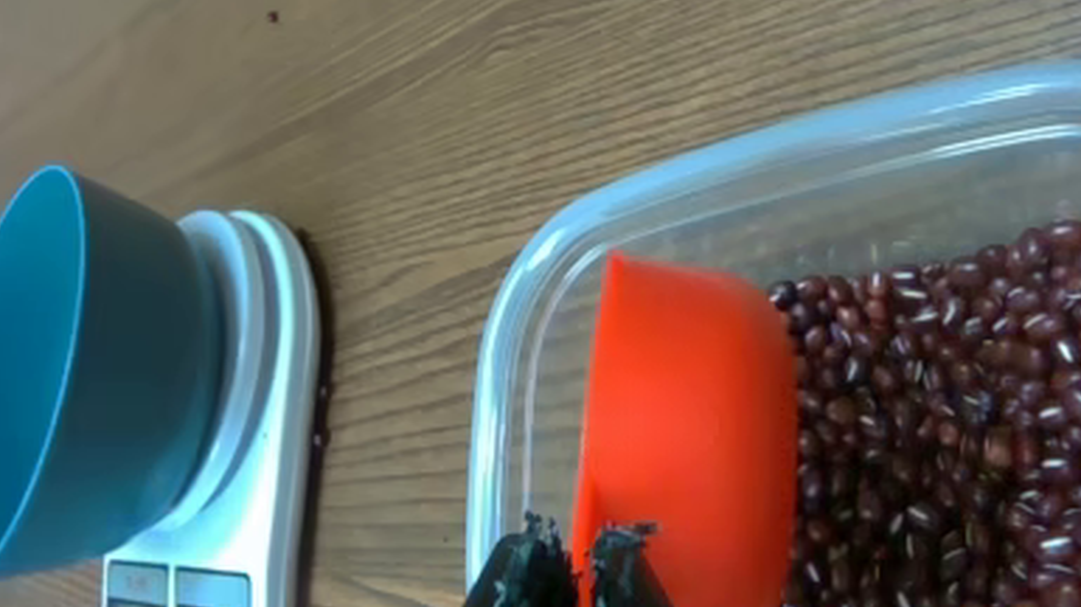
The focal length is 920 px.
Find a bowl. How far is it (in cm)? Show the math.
Pixel: (74, 420)
Endpoints: (40, 569), (122, 198)
Size in the image = sqrt((122 - 40)**2 + (569 - 198)**2) = 380 px
True size ~ 13.8 cm
Depth = focal length * true size / size in the image = 920 * 13.8 / 380 = 33.4 cm
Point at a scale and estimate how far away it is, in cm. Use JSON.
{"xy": [197, 580], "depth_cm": 37.7}
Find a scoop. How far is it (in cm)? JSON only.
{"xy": [692, 436], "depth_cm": 12.1}
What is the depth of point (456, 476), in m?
0.317
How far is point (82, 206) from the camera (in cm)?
33.3
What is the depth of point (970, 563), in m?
0.173
